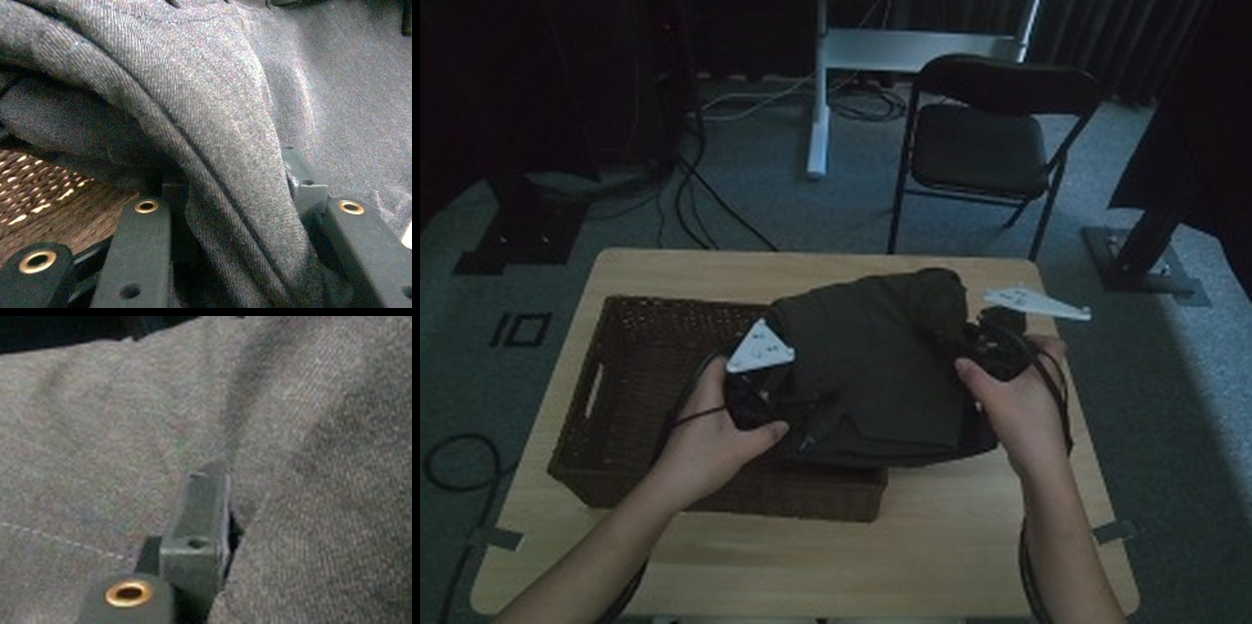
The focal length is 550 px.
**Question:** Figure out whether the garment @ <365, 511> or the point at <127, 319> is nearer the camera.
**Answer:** The garment @ <365, 511>

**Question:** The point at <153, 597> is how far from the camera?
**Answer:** 0.073 metres

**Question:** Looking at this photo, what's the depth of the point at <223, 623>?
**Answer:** 0.070 metres

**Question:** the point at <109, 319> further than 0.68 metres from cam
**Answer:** Yep

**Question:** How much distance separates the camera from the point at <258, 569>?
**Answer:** 0.070 metres

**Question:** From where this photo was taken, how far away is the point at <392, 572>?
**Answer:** 0.064 metres

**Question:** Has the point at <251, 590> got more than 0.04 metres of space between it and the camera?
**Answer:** Yep

